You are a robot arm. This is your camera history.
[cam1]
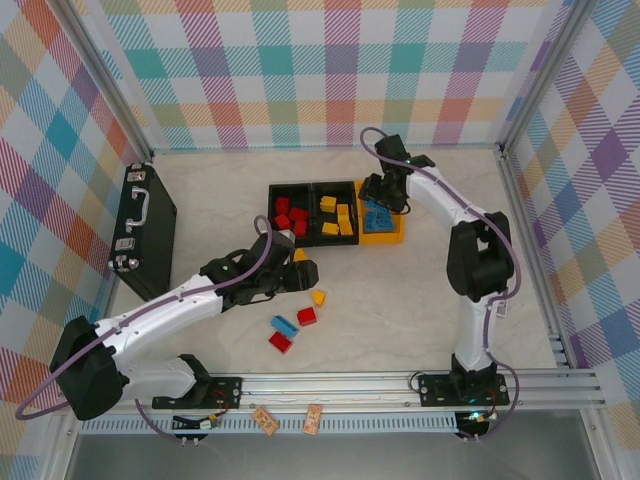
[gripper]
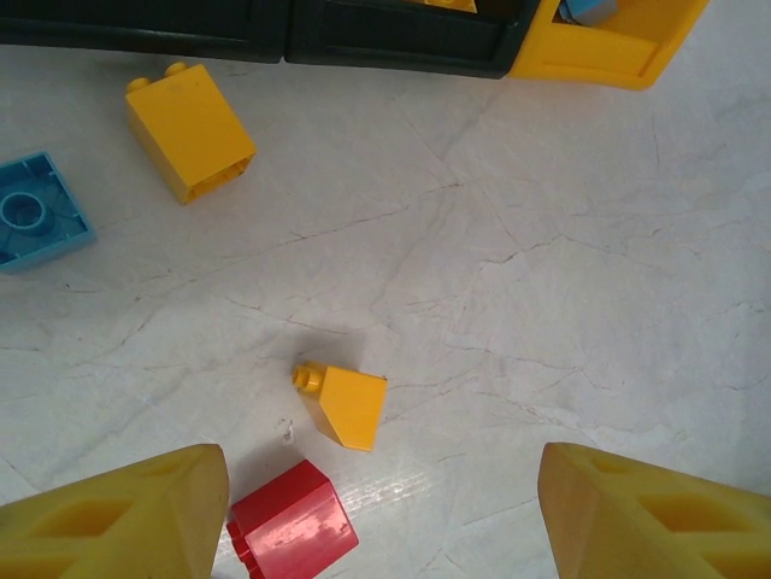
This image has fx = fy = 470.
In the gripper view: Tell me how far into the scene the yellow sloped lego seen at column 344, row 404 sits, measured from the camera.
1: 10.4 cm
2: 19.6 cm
2
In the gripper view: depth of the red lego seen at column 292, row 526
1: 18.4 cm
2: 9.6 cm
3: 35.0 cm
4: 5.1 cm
1
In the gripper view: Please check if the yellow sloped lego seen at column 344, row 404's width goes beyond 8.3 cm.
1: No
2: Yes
1
